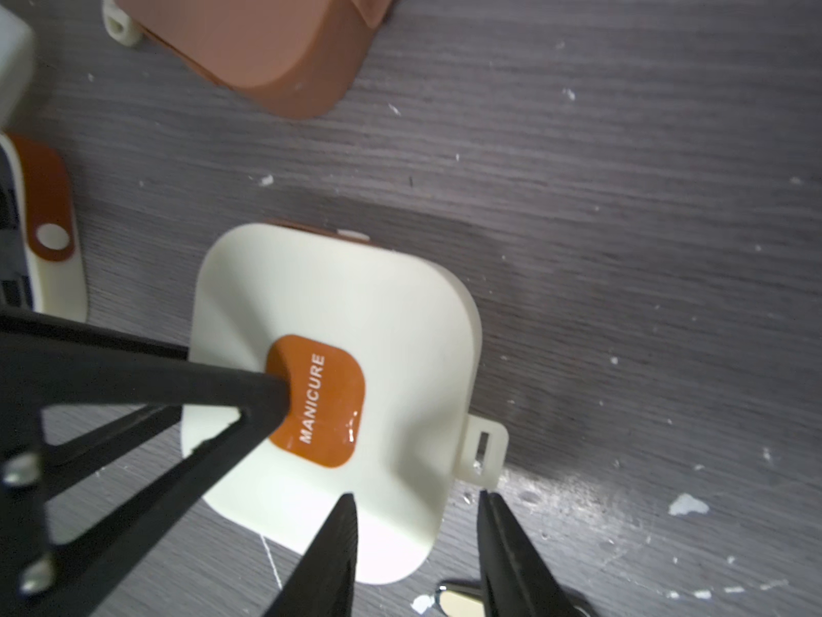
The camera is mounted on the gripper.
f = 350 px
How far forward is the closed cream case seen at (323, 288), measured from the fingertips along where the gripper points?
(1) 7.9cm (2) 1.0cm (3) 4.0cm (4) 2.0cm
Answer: (3) 4.0cm
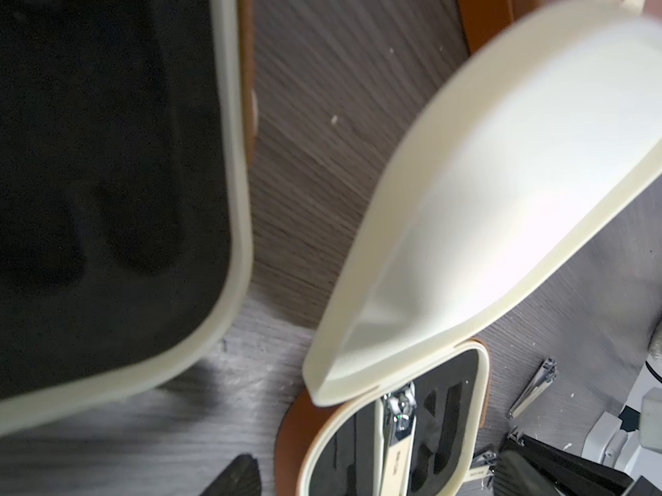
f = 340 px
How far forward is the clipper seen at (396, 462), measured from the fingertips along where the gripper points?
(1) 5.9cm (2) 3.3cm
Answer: (2) 3.3cm
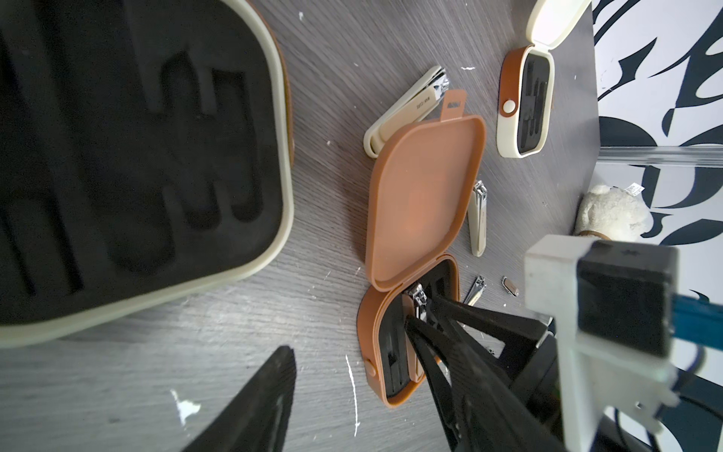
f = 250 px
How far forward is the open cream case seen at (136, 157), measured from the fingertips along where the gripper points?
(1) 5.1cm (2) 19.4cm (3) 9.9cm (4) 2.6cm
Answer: (4) 2.6cm
